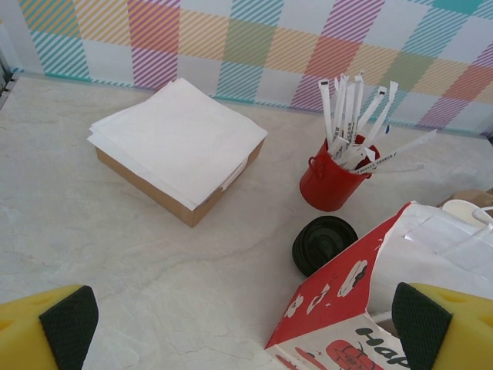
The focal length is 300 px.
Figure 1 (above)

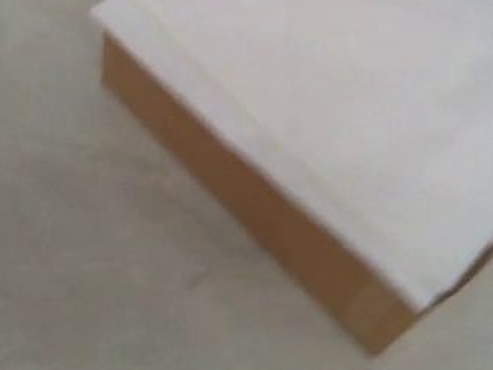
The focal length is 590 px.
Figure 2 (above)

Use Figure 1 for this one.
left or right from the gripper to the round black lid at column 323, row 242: Right
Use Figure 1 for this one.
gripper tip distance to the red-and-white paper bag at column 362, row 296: 14.5 cm
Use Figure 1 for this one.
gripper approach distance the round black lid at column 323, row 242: 30.4 cm
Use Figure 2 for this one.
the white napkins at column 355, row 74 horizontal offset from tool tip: Right: 6.3 cm
